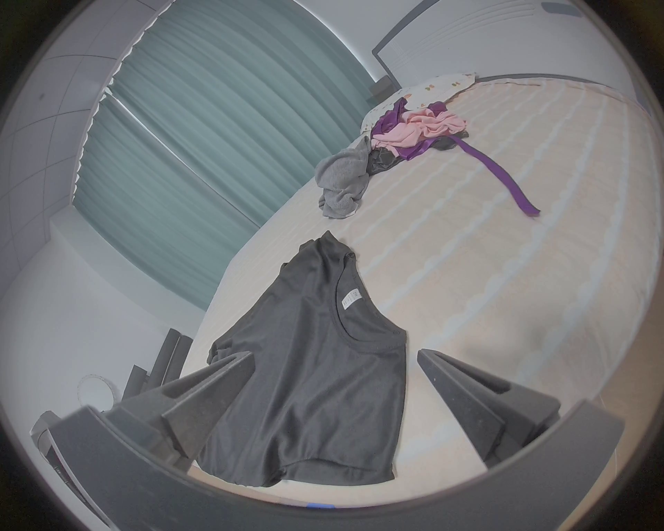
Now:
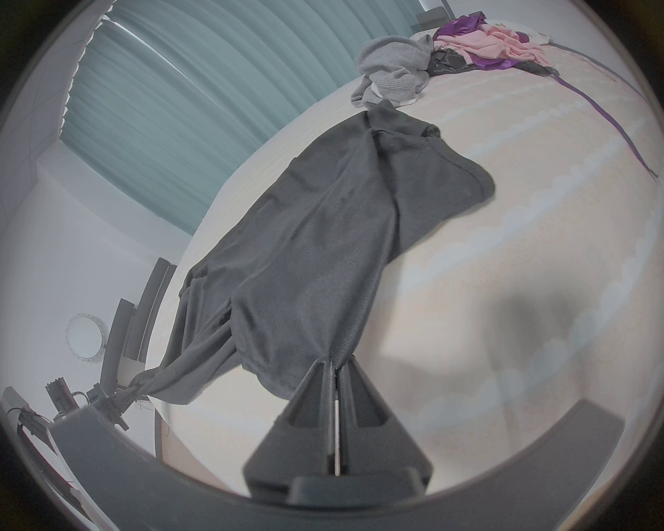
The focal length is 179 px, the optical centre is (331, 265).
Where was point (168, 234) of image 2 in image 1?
[178, 306]
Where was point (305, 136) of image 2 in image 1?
[290, 234]
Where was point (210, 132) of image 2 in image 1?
[212, 216]
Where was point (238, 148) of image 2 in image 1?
[238, 229]
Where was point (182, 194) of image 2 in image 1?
[190, 270]
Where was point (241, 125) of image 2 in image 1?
[239, 209]
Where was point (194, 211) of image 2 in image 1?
[202, 285]
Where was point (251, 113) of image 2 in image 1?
[247, 198]
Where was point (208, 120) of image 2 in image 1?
[210, 206]
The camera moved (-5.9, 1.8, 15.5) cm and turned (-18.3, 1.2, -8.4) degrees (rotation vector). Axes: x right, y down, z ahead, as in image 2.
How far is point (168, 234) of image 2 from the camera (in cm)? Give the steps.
Match in image 1: (178, 306)
Lens distortion: too large to triangulate
Depth by eye ≈ 179.0 cm
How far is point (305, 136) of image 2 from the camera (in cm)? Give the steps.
Match in image 1: (290, 234)
Lens distortion: too large to triangulate
Depth by eye ≈ 42.5 cm
